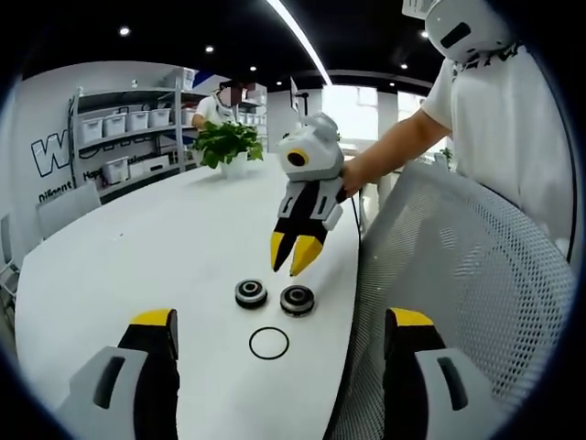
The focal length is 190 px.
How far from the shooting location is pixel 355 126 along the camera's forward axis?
14.643 ft

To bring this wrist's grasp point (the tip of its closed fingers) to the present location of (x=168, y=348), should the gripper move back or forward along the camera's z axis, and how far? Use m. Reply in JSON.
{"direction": "back", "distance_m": 0.057}

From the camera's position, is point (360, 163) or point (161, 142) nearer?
point (360, 163)

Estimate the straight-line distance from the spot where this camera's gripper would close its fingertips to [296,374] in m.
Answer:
0.10

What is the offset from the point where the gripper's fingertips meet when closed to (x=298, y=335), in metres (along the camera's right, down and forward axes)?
(0.005, 0.070, 0.081)

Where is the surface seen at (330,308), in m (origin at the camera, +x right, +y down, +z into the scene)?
(0.051, 0.110, 0.232)

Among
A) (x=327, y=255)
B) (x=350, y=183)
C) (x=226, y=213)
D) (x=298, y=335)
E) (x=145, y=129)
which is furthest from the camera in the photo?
(x=145, y=129)

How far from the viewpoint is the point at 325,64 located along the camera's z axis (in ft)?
10.89

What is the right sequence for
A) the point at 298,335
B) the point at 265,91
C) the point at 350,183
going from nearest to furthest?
1. the point at 298,335
2. the point at 350,183
3. the point at 265,91

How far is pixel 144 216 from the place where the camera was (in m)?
0.53

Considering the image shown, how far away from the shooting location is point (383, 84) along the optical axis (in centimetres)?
369.4

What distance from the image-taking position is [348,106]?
4334 millimetres

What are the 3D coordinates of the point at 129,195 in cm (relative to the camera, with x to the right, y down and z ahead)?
(-90.4, -15.6, 80.5)

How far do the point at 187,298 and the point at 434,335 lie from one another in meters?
0.29

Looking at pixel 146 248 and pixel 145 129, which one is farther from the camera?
pixel 145 129

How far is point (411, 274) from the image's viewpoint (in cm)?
19.3

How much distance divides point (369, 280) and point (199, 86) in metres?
3.75

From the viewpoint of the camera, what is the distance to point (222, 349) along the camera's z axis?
17.5 cm

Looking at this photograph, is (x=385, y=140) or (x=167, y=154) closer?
(x=385, y=140)

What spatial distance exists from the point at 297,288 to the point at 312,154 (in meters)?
0.17

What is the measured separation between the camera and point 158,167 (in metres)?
2.02

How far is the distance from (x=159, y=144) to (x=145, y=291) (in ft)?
9.23

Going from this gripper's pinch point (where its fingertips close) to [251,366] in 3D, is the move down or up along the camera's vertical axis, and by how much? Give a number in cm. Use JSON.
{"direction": "down", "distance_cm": 9.0}

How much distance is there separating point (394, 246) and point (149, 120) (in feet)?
8.30

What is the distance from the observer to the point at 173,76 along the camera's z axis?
167.4 centimetres

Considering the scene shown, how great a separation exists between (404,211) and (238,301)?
277 millimetres

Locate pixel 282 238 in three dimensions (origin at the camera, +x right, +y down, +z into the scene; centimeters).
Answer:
(-1.1, 1.9, 24.5)
